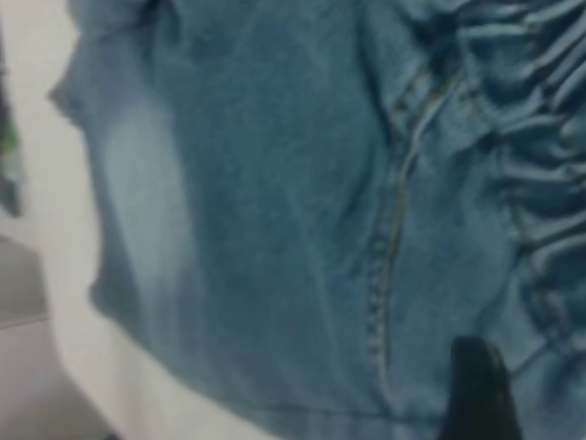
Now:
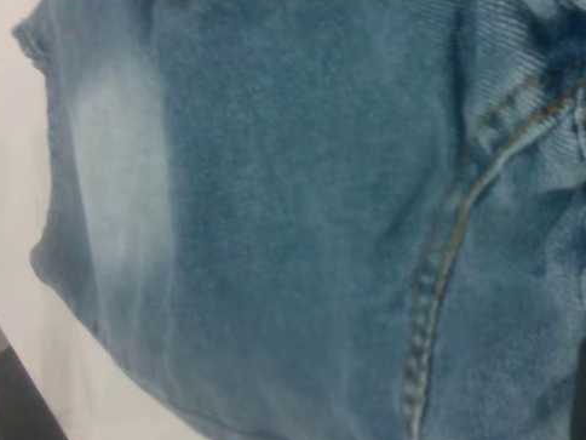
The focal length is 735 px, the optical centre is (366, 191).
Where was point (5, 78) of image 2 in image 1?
[51, 154]
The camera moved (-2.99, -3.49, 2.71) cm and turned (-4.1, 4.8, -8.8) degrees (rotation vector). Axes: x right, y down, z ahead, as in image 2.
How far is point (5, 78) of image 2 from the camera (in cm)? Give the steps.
Match in image 1: (51, 154)
Lens distortion: small
Corrected for the turn = (51, 154) rotated by (4.1, -4.8, 8.8) degrees = (-14, 43)
Shift in y = 43 − 78 = -35 px
Pixels from centre = 43 − 191 = -148 px
Depth = (focal length × move down − pixels from centre × move ahead) ÷ shift = (735 × (-3.49) − (-148) × 2.71) ÷ (-35) = (-2565.15 − (-401.08)) ÷ (-35) = -2164.07 ÷ (-35) = 61.8 cm
